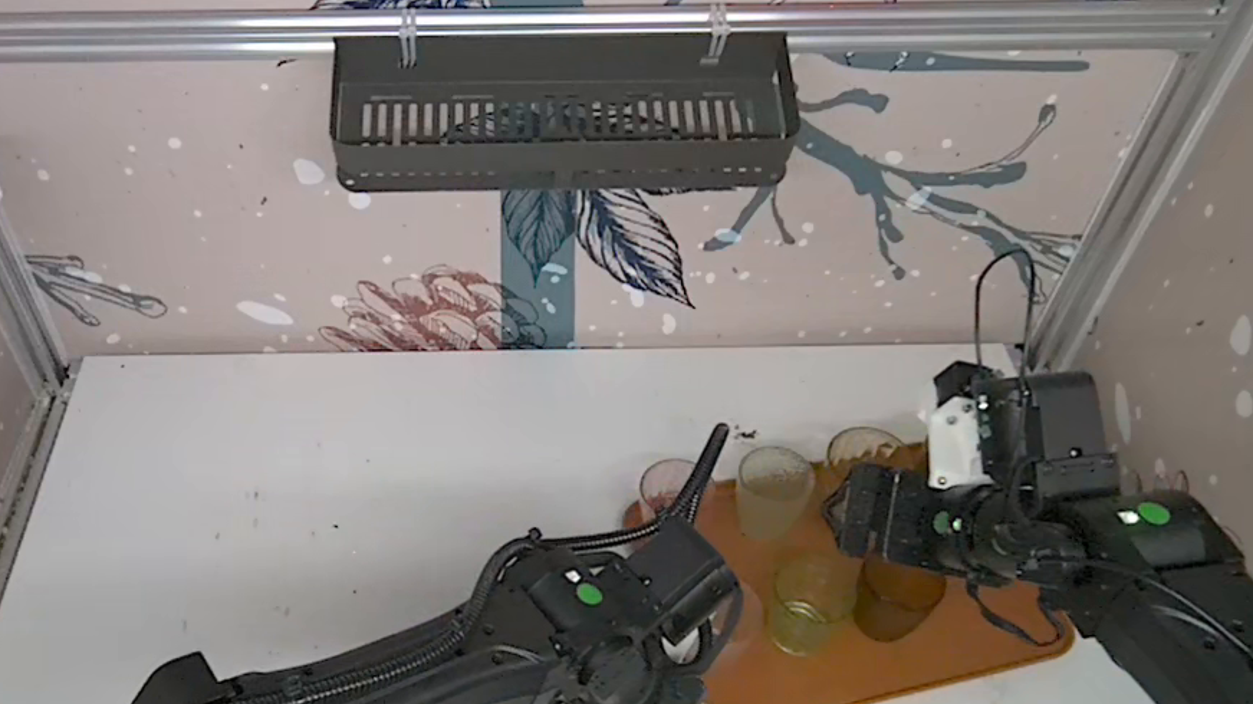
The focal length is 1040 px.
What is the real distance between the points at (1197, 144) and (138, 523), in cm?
111.7
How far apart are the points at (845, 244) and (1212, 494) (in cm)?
43.0
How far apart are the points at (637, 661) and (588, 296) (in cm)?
67.4
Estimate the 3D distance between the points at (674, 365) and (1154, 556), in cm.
73.1
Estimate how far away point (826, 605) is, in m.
0.983
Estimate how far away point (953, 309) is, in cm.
121.9
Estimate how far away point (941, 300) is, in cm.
121.6
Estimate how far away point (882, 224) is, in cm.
114.1
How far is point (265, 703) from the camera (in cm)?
48.7
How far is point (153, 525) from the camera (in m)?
1.084
